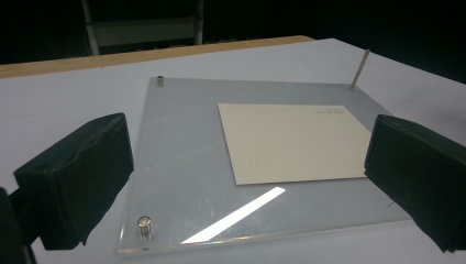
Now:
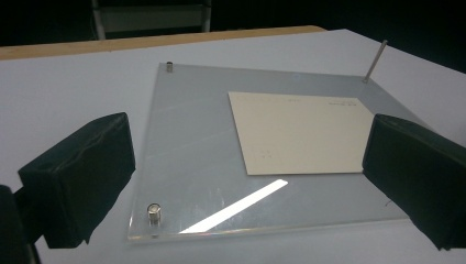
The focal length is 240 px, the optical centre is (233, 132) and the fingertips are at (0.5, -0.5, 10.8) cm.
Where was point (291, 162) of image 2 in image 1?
[281, 171]
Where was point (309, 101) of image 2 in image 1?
[297, 110]
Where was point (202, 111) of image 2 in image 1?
[192, 123]
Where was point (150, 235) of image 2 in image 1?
[140, 248]
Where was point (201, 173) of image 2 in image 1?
[191, 184]
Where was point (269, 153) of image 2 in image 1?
[259, 162]
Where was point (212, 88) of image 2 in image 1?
[202, 100]
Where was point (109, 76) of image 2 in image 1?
[100, 92]
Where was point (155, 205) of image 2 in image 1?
[145, 217]
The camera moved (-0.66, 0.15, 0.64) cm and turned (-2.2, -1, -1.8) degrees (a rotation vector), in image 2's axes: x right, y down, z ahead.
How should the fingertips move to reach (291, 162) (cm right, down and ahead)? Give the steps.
Match in image 1: (281, 171)
Lens distortion: small
Corrected for the turn = (281, 171) rotated by (2.2, 1, 1.8) degrees = (284, 163)
Disparity in x = 284 - 291 = -7 px, too small to triangulate
Estimated depth: about 21.6 cm
Right of the camera = (x - centre x) * depth / focal length = (291 - 233) * 21.6 / 240 = 5.2 cm
Down from the camera = (y - centre y) * depth / focal length = (162 - 132) * 21.6 / 240 = 2.7 cm
Offset = (right, down, depth) - fingertips = (5.2, 2.7, 21.6) - (0.5, -0.5, 10.8) = (4.7, 3.2, 10.8) cm
If I closed now, would that point be between the fingertips? no
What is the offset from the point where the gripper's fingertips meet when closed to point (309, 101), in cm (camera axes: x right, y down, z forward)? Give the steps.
Match in image 1: (297, 110)
Lens distortion: small
Corrected for the turn = (297, 110) rotated by (2.2, 1, 1.8) degrees = (303, 103)
Disparity in x = 303 - 309 = -6 px, too small to triangulate
Estimated depth: about 30.9 cm
Right of the camera = (x - centre x) * depth / focal length = (309 - 233) * 30.9 / 240 = 9.8 cm
Down from the camera = (y - centre y) * depth / focal length = (101 - 132) * 30.9 / 240 = -4.0 cm
Offset = (right, down, depth) - fingertips = (9.8, -4.0, 30.9) - (0.5, -0.5, 10.8) = (9.3, -3.5, 20.1) cm
If I closed now, would that point be between the fingertips? no
